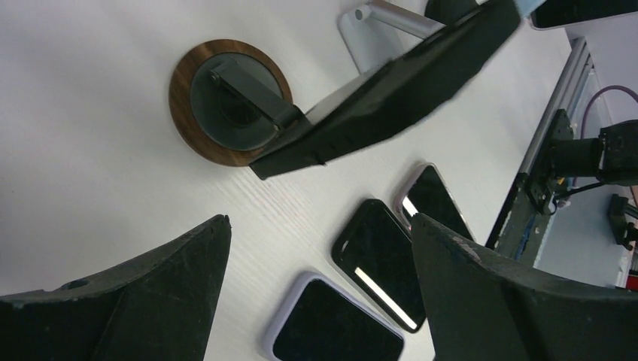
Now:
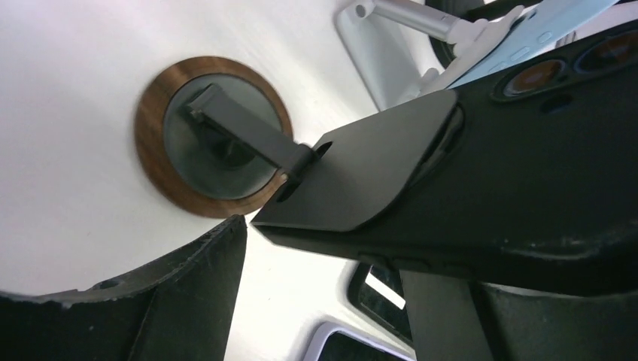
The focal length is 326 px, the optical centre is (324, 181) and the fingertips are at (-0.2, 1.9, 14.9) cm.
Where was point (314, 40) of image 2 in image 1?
[317, 35]
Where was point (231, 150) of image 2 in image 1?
[241, 112]
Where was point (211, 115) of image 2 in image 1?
[227, 79]
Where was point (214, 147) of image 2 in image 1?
[227, 107]
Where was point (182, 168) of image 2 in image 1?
[202, 120]
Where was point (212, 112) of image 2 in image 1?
[228, 77]
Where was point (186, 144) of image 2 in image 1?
[207, 103]
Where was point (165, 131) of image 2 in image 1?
[192, 91]
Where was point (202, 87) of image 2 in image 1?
[222, 60]
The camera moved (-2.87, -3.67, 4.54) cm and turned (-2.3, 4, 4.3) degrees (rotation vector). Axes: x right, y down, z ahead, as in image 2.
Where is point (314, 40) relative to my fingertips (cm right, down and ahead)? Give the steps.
Match in image 1: (317, 35)
Lens distortion: small
Without the rotation = (317, 35) rotated by (2.3, -4, -4.3) degrees = (282, 20)
Parallax in x = 282 - 314 = -32 px
Pixels from centre = 282 - 324 = -42 px
Depth = (focal length × move right - pixels from centre × move ahead) / parallax = (326 × (-2.87) - (-42) × 4.54) / (-32) = (-935.62 - (-190.68)) / (-32) = -744.94 / (-32) = 23.3 cm
Right of the camera = (x - centre x) × depth / focal length = (314 - 324) × 23.3 / 326 = -0.7 cm
Down from the camera = (y - centre y) × depth / focal length = (40 - 181) × 23.3 / 326 = -10.1 cm
Offset = (right, down, depth) - fingertips = (-0.7, -10.1, 23.3) - (-0.2, 1.9, 14.9) = (-0.5, -12.0, 8.4) cm
Between the fingers? no
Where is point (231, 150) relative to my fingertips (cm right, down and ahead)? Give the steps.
Match in image 1: (241, 112)
Lens distortion: small
Without the rotation = (241, 112) rotated by (2.3, -4, -4.3) degrees = (210, 104)
Parallax in y = 104 - 150 = -46 px
Pixels from centre = 104 - 181 = -77 px
Depth = (focal length × move down - pixels from centre × move ahead) / parallax = (326 × (-3.67) - (-77) × 4.54) / (-46) = (-1196.42 - (-349.58)) / (-46) = -846.84 / (-46) = 18.4 cm
Right of the camera = (x - centre x) × depth / focal length = (231 - 324) × 18.4 / 326 = -5.2 cm
Down from the camera = (y - centre y) × depth / focal length = (150 - 181) × 18.4 / 326 = -1.7 cm
Offset = (right, down, depth) - fingertips = (-5.2, -1.7, 18.4) - (-0.2, 1.9, 14.9) = (-5.0, -3.6, 3.5) cm
Between the fingers? no
